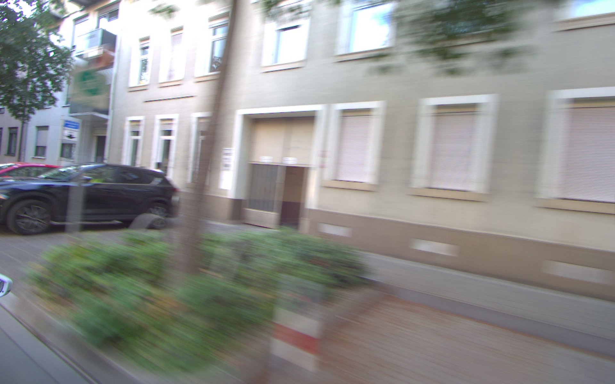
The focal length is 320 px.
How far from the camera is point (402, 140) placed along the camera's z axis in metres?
7.88

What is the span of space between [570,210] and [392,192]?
350cm

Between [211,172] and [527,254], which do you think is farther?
[527,254]

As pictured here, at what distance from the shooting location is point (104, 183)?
335 inches

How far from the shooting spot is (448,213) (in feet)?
23.8

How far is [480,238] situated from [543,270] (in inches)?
48.7

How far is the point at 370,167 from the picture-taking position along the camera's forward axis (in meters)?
8.29

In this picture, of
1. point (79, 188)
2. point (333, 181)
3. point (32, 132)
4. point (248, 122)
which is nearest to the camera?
point (79, 188)

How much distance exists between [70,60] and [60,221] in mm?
4929

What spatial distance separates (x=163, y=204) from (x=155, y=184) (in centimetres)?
63

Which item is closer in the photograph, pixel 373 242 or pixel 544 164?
pixel 544 164

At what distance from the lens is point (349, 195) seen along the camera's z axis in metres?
8.55

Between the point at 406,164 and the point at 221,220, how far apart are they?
6511 millimetres

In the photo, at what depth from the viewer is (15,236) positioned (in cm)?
656

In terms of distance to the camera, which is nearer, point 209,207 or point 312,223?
point 209,207

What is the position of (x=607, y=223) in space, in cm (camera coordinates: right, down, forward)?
(553, 42, 584)

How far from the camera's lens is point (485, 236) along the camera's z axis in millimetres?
6807

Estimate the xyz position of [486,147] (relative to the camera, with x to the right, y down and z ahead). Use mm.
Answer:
(3888, -1130, 6908)

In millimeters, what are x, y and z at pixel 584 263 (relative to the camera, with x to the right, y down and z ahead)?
(5175, 1145, 5941)

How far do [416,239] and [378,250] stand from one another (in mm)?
982

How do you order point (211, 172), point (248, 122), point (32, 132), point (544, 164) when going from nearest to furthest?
1. point (211, 172)
2. point (544, 164)
3. point (248, 122)
4. point (32, 132)

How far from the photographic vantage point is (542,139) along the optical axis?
21.1ft

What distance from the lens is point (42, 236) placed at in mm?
6657
